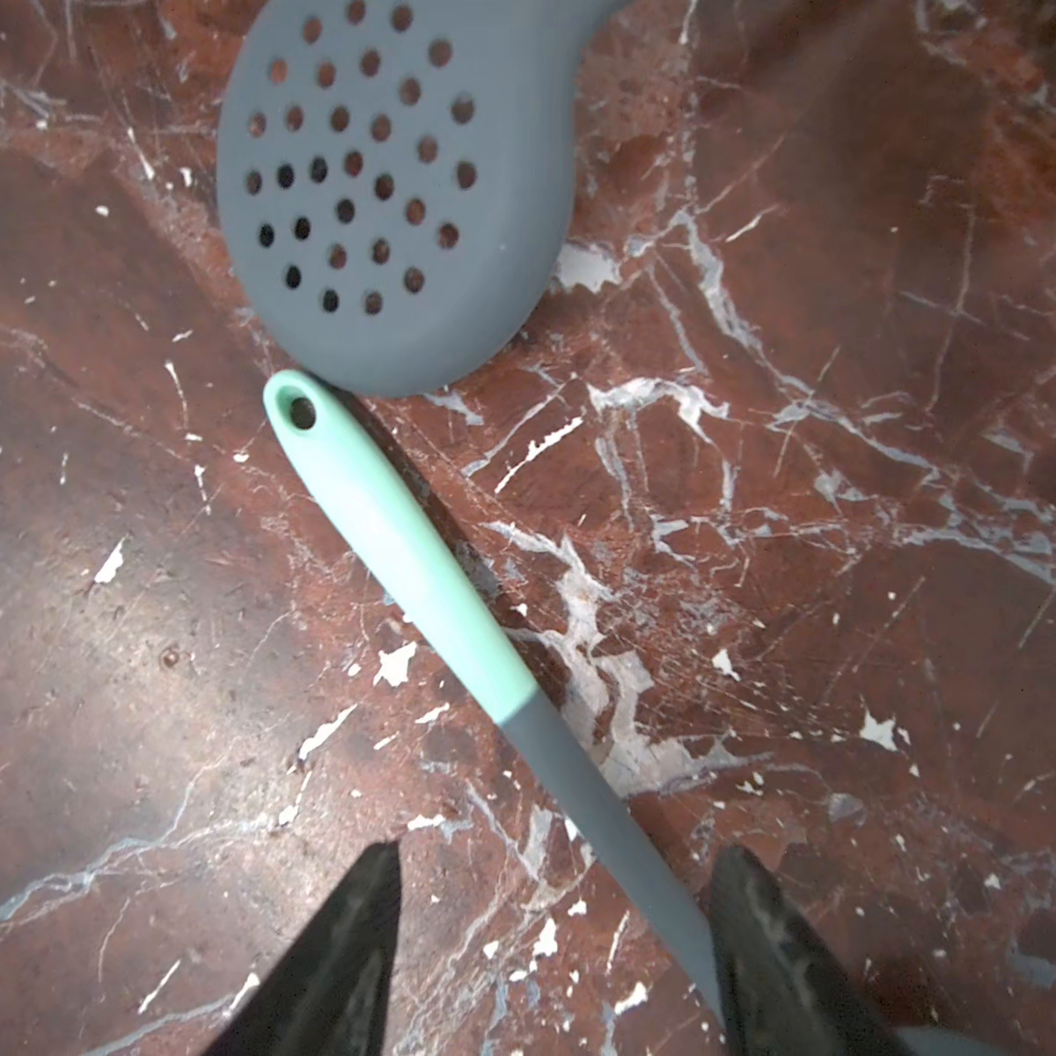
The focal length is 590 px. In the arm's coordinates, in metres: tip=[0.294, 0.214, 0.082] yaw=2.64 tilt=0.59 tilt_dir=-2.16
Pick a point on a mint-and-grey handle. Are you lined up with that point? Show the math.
Mint-and-grey handle: at (350, 478)
Where the gripper would land: (538, 767)
Gap right in the picture ≈ -0.052 m
Gap up in the picture ≈ 0.071 m
Picture right, in the arm's axes = (cos(yaw), sin(yaw)) = (cos(2.64), sin(2.64)) = (-0.877, 0.481)
Picture up, in the arm's axes = (-sin(yaw), cos(yaw)) = (-0.481, -0.877)
Move = gap right × picture right + gap up × picture up = -0.052 × (-0.877, 0.481) + 0.071 × (-0.481, -0.877) = (0.011, -0.087) m
Target = tip + move = (0.294, 0.214) + (0.011, -0.087) = (0.305, 0.127) m
Distance to move = √(0.011² + (-0.087)²) = 0.088 m
Lined up (within 0.02 m)? 0.088 ≥ 0.02, so no
